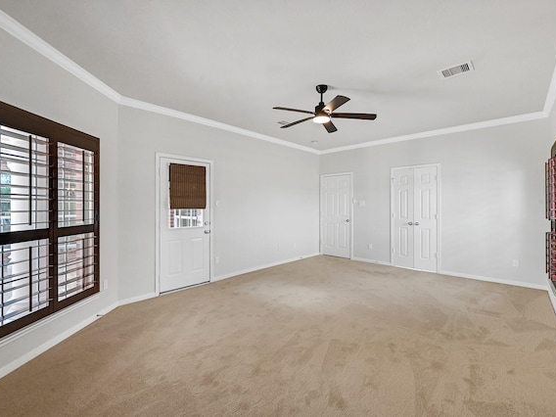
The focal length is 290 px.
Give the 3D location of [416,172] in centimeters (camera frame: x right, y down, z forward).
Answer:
(279, -72, 565)

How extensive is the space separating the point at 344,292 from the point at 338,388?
2.32 m

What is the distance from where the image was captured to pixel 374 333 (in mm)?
2960

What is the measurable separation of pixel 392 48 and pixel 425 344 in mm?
2804

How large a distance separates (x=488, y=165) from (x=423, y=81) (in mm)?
2557

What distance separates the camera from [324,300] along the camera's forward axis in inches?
158

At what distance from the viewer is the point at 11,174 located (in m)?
2.29

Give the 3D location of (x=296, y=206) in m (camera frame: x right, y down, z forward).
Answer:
(0.44, -0.06, 6.77)

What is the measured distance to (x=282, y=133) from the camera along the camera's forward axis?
18.8 feet

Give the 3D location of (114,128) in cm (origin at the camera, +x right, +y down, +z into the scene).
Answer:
(-214, -104, 382)

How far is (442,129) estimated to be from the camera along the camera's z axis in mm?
5228

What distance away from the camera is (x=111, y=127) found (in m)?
3.75

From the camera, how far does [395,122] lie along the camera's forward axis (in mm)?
4852

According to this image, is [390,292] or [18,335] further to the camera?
[390,292]

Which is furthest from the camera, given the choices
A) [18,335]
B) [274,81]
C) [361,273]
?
[361,273]

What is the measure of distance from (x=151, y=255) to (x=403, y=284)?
13.1 ft

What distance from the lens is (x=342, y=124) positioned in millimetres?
5013

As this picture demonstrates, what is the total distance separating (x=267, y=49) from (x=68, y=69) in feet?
6.79

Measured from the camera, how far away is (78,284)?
3.18 m

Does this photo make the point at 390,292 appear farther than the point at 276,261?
No

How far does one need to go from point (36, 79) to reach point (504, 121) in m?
6.22

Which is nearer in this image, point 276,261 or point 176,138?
point 176,138

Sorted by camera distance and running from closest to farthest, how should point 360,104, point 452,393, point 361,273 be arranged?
point 452,393 < point 360,104 < point 361,273
